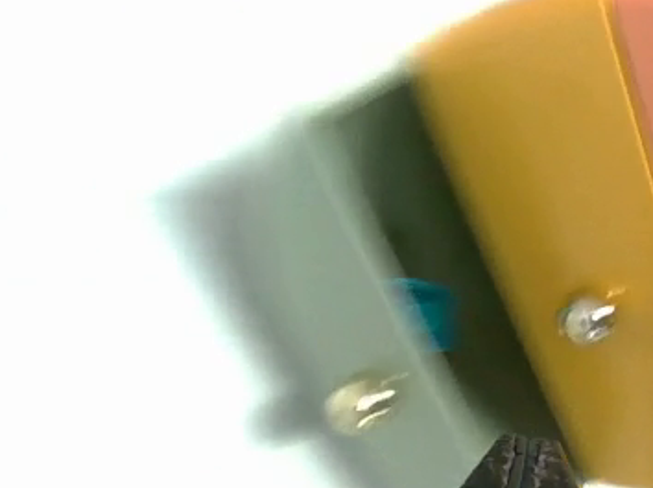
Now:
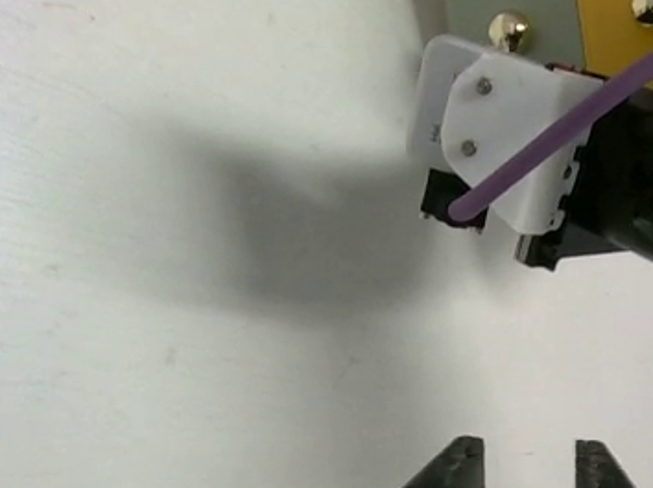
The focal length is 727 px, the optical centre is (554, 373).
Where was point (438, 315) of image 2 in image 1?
out of view
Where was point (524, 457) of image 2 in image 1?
out of view
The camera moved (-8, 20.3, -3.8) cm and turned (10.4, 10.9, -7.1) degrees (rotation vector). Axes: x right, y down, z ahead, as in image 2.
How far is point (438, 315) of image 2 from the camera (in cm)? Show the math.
Same point in image 1: out of view, so can't triangulate
Estimated depth ≈ 42.0 cm
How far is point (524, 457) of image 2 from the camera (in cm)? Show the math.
Same point in image 1: out of view, so can't triangulate
Estimated depth ≈ 52.2 cm
